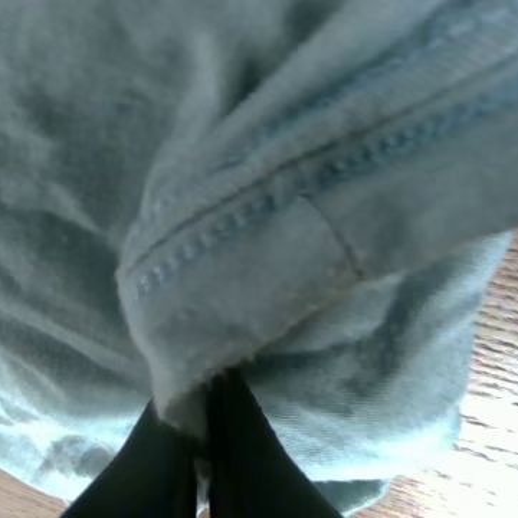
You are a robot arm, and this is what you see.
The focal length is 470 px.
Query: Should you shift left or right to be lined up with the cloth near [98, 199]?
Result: Left, I think.
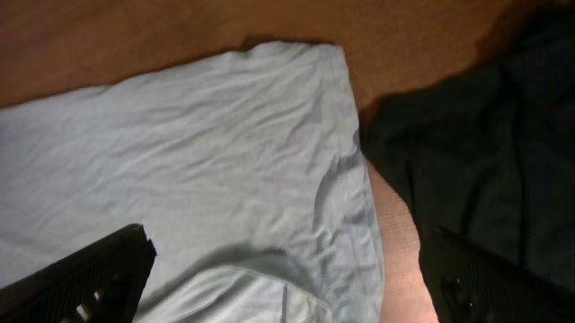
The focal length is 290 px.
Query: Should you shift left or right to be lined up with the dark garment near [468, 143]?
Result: Right, I think.
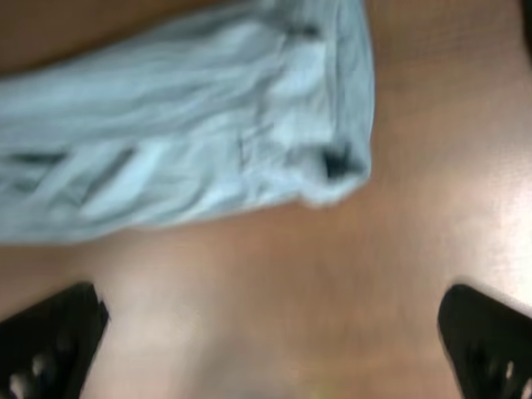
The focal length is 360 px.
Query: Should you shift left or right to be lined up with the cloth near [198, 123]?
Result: Left, I think.
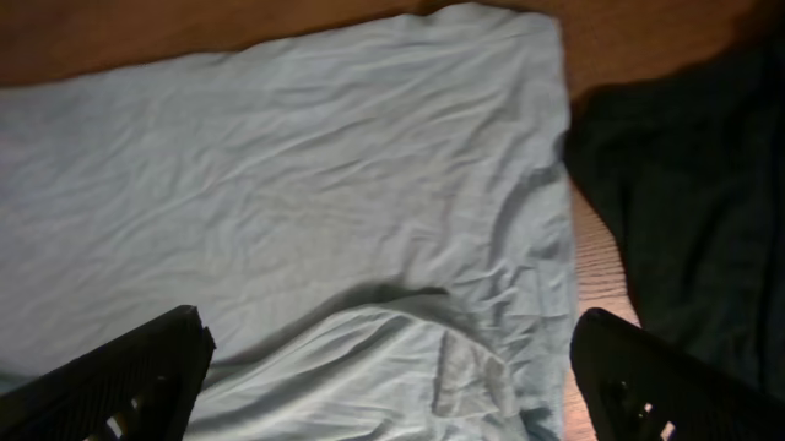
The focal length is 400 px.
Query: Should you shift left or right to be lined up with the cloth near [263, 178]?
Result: Left, I think.
